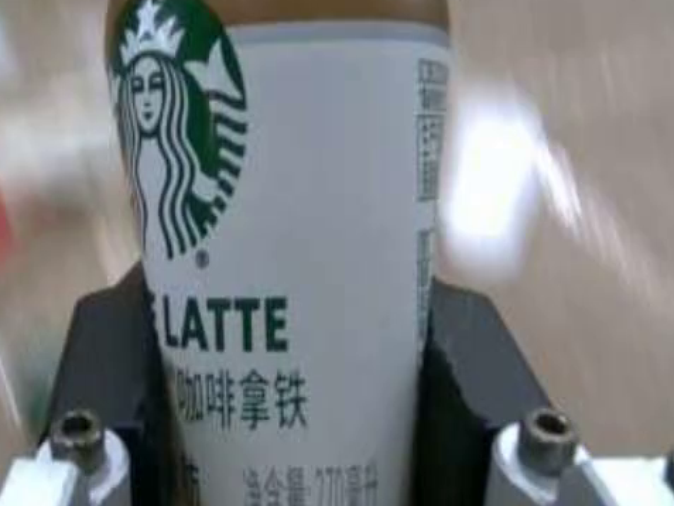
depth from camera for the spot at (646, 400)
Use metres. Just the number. 0.690
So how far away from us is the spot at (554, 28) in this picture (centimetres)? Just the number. 115.6
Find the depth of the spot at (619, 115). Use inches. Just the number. 39.8
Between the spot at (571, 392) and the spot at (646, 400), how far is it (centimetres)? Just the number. 6.8
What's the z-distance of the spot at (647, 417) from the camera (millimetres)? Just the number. 678
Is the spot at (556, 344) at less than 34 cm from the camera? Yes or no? no
